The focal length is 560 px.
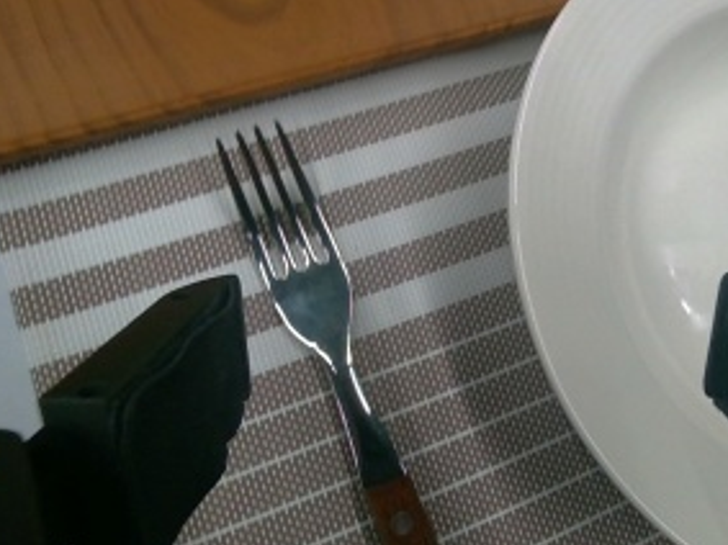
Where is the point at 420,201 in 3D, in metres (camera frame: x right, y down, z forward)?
(0.018, -0.023, 0.177)

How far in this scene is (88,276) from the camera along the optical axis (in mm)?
169

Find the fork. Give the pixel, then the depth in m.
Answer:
[315,291], 0.170 m

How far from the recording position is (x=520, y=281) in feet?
0.46

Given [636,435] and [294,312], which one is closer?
[636,435]

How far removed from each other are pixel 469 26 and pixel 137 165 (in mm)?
114

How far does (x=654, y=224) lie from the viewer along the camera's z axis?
17.0 cm

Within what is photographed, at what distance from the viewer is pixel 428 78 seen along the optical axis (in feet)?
0.60

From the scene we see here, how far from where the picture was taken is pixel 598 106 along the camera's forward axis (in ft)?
0.50

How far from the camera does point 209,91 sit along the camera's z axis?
17.3 cm

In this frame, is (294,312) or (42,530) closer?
(42,530)

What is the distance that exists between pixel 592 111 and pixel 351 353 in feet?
0.33

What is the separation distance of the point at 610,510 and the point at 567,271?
7.8 centimetres

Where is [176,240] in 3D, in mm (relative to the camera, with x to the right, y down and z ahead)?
(-55, -10, 172)

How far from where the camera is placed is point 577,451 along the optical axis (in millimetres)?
166

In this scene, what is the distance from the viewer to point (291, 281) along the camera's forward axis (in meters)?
0.17

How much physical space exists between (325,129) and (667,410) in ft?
0.43

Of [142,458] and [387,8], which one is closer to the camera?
[142,458]
